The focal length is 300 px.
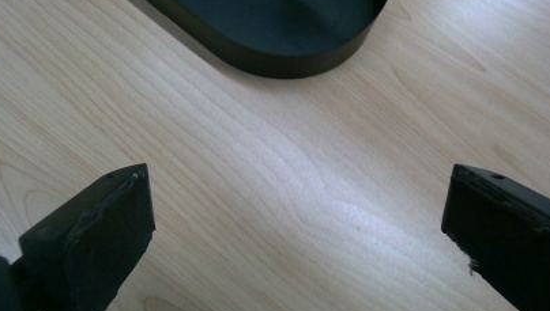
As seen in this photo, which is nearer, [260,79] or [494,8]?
[260,79]

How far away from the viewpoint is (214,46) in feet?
0.692

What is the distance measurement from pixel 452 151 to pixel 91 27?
0.279m

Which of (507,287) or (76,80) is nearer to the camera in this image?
(507,287)

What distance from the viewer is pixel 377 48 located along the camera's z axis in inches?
9.14

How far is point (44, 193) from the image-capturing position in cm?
18.1

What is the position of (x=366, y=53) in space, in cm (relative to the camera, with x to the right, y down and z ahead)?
(7.1, -7.9, 23.0)

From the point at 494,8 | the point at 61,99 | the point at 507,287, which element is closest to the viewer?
the point at 507,287

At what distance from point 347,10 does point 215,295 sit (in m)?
0.230

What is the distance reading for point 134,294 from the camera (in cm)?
17.0

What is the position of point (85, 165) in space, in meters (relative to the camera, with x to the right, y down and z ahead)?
(-0.123, 0.006, 0.188)

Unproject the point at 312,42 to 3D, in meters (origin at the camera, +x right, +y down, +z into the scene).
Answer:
(0.029, -0.087, 0.227)

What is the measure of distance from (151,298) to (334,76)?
0.625ft

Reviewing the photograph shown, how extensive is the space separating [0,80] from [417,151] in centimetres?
29.4

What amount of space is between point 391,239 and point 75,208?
0.179 metres

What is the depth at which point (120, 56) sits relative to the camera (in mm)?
212

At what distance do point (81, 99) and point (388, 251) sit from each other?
229 mm

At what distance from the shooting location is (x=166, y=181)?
0.189 m

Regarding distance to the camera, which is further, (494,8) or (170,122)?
(494,8)

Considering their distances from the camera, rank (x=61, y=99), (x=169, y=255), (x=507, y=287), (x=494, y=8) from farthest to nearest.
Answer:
(x=494, y=8) → (x=61, y=99) → (x=169, y=255) → (x=507, y=287)

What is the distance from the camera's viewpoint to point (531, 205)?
64 mm

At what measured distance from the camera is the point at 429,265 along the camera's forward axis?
0.617 ft

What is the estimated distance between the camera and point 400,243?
19.1cm
